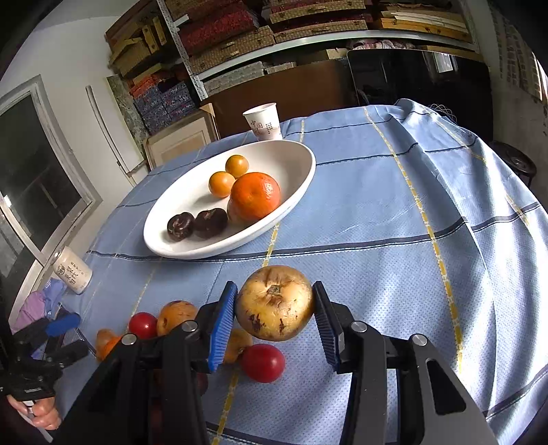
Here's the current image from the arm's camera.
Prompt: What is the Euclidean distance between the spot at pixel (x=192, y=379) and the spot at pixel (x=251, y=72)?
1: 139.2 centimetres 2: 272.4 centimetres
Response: 1

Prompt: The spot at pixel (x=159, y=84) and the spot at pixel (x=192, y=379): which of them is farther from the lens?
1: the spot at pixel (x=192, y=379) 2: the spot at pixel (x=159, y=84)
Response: 2

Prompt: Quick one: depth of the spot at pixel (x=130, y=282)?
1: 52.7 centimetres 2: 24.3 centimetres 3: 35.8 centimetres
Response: 2

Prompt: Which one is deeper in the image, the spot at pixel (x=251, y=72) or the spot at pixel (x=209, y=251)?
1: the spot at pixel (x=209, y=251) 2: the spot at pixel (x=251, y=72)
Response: 2

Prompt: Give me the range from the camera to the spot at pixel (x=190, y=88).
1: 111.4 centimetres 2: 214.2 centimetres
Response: 1

